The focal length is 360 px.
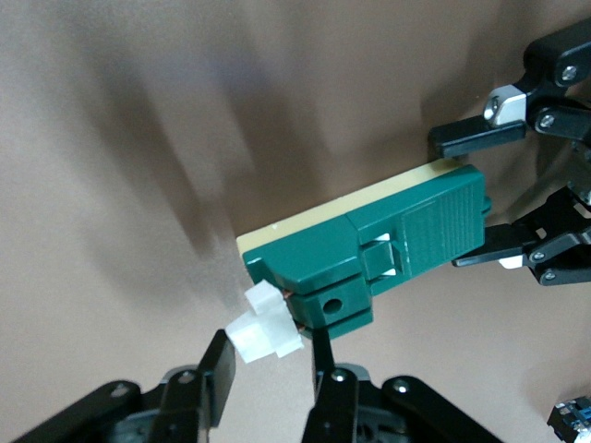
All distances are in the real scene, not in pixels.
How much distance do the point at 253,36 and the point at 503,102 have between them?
0.357ft

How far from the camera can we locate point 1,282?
6.22 inches

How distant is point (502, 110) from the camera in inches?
6.04

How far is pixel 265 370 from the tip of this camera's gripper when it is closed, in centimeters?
7.5

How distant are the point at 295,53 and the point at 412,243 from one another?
100 millimetres

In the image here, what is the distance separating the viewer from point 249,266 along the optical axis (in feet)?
0.526

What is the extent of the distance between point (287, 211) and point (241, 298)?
0.057 meters

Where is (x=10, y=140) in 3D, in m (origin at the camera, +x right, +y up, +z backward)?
(-0.109, 0.031, -0.134)

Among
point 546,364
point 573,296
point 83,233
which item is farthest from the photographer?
point 546,364

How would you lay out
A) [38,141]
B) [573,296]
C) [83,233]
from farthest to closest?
[573,296] > [83,233] > [38,141]

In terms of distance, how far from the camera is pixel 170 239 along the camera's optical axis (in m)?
0.169

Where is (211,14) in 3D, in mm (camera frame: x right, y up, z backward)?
(-32, 78, -132)

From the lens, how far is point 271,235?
172 millimetres

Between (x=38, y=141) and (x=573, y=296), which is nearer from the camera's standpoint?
(x=38, y=141)

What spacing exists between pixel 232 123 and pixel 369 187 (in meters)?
0.076

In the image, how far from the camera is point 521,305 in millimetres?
271

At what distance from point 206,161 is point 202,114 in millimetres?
20

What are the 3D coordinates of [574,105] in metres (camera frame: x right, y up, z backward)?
(0.123, 0.052, -0.157)

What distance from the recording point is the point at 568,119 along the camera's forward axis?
14.9 cm

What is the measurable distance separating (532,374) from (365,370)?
27.5cm

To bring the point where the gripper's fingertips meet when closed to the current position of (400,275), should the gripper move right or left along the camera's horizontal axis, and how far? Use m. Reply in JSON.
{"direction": "right", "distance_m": 0.062}

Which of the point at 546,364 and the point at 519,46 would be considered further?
the point at 546,364

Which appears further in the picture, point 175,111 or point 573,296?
point 573,296

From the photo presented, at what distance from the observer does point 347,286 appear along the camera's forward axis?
0.151 meters

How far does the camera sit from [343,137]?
0.168 metres

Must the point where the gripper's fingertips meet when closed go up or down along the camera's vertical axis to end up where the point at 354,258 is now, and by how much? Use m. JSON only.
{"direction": "up", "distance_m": 0.045}

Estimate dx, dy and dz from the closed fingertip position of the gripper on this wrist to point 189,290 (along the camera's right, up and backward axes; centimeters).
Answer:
(-4.5, 2.5, -2.2)
